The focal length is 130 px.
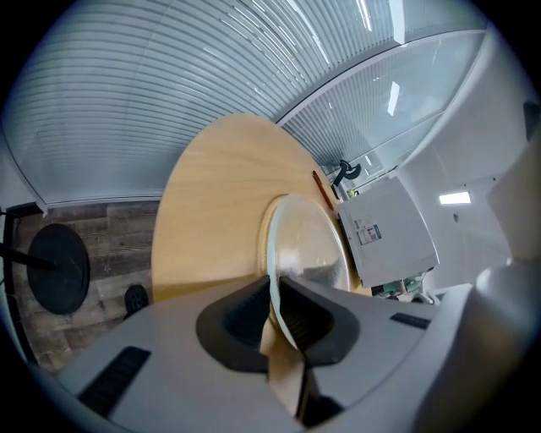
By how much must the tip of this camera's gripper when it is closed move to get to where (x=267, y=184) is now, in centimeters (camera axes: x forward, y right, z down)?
(7.5, -1.4, -9.9)

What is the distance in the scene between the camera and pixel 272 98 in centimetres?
38.2

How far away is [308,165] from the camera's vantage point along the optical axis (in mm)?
476

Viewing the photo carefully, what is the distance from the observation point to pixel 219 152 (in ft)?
0.442

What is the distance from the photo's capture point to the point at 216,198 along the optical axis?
0.109 m

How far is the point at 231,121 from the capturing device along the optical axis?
0.185 metres

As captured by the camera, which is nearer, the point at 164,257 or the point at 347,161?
the point at 164,257

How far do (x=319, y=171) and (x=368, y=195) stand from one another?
0.313m

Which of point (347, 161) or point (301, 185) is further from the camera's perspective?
point (347, 161)

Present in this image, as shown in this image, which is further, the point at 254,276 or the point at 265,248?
the point at 265,248

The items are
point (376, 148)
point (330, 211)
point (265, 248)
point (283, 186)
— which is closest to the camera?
point (265, 248)

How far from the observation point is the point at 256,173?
17.5 centimetres

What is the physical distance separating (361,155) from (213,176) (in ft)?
5.048

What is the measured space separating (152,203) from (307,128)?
934 millimetres

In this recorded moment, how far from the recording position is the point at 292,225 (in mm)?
185

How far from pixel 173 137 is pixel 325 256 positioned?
0.615 m

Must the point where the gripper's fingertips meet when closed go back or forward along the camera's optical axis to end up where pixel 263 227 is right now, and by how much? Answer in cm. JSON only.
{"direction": "forward", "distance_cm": 3.0}

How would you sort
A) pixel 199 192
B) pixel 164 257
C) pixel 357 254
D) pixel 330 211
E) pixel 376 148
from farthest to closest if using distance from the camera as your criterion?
pixel 376 148 > pixel 330 211 > pixel 357 254 > pixel 199 192 > pixel 164 257

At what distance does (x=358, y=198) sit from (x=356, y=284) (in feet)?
0.929

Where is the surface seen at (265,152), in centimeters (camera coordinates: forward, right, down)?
(23.1, -1.1, -12.2)

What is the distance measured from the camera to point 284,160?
0.289 meters

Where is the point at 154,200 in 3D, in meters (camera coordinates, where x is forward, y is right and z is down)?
(0.540, -0.627, -0.081)

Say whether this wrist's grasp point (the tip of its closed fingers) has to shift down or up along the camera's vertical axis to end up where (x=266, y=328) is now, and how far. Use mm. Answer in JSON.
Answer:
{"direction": "down", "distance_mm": 59}

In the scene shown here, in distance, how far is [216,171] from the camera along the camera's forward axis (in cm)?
12.1

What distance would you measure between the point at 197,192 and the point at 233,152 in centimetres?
8.8

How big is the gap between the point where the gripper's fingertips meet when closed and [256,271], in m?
0.022

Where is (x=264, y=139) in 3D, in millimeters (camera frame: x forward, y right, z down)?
(253, -16, -165)
